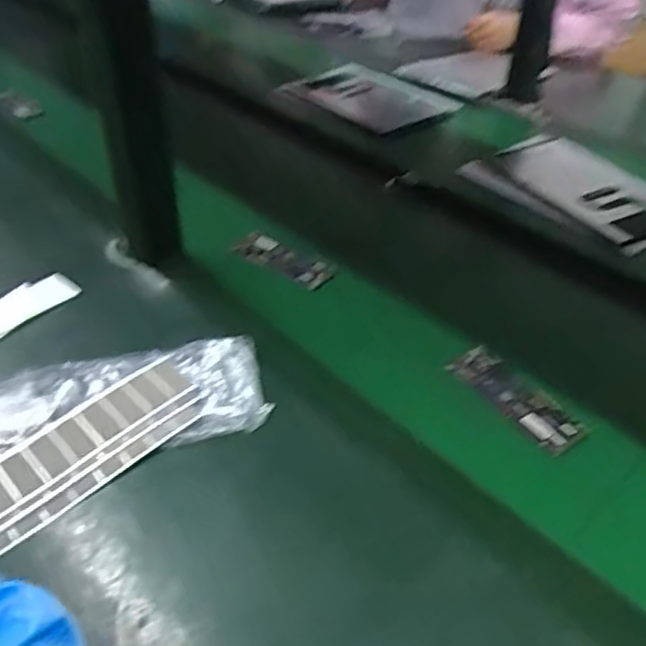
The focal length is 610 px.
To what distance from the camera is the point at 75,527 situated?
0.430 meters

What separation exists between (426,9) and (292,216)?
0.583 metres

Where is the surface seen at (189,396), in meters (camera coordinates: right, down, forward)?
(-0.110, 0.061, 0.504)

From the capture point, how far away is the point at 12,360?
594mm

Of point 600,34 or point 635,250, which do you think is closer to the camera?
point 635,250

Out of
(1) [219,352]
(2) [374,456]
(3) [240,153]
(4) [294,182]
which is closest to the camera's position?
(2) [374,456]

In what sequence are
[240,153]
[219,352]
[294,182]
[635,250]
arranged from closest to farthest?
[219,352], [635,250], [240,153], [294,182]

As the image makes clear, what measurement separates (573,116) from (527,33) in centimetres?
60.6

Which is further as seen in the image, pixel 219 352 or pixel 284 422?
pixel 219 352

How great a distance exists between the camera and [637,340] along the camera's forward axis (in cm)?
72.0

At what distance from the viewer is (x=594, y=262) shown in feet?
2.388

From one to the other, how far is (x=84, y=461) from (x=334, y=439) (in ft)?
0.624

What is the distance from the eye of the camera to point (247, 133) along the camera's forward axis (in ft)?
3.842

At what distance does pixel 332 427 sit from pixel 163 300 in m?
0.246

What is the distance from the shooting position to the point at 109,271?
0.648m

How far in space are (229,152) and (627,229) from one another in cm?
76.6

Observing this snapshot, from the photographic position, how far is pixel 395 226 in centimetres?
81.5

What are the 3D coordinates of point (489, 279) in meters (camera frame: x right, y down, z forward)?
(0.216, -0.056, 0.787)

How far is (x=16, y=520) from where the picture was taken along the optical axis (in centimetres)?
42.8

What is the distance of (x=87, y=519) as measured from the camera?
0.436m

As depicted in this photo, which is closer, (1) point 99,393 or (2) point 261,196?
(1) point 99,393

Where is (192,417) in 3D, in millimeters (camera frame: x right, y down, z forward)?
(-105, 77, 492)

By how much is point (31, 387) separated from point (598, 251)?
2.056ft
